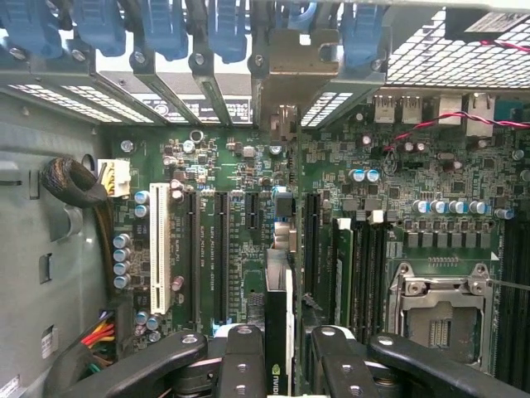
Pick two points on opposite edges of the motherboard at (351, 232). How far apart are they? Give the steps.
Actual size ~ 27.4 cm
Edge pixels: (114, 217), (503, 243)
Apparent size = sqrt((503 - 114)**2 + (243 - 217)**2) = 390 px
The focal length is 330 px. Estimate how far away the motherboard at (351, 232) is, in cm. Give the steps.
Distance from the camera = focal length * actual size / apparent size = 330 * 27.4 / 390 = 23.2 cm
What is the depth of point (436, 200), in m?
0.226
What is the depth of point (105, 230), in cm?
21.5
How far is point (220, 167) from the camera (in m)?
0.222
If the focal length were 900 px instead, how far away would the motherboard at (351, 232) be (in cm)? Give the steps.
Distance from the camera = focal length * actual size / apparent size = 900 * 27.4 / 390 = 63.2 cm
